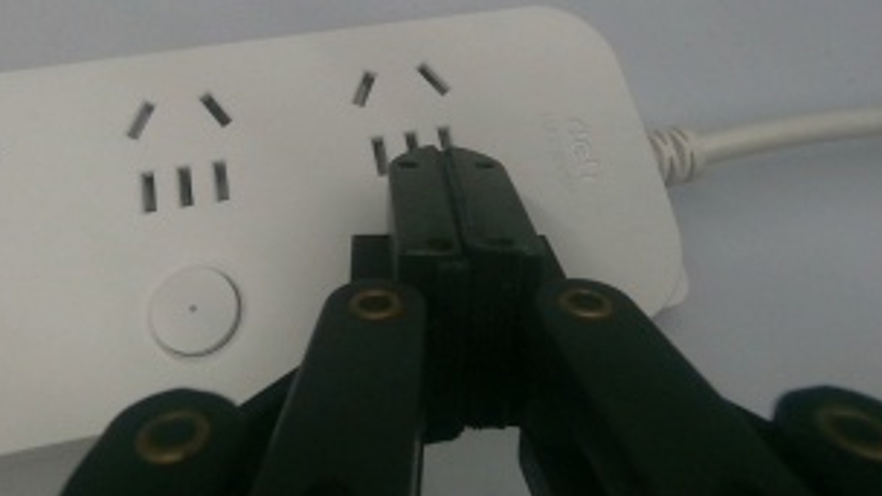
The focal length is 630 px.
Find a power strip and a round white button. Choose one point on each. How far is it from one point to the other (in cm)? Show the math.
Power strip: at (53, 236), depth ≈ 10.6 cm
Round white button: at (192, 303), depth ≈ 10.3 cm
Difference across the image ≈ 2.7 cm
Depth difference = 10.6 - 10.3 = 0.3 cm
Total distance = √(difference across the image² + depth difference²) = √(2.7² + 0.3²) = 2.7 cm
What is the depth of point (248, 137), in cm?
11.5
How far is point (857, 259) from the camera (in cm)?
14.9
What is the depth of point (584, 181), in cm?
11.7
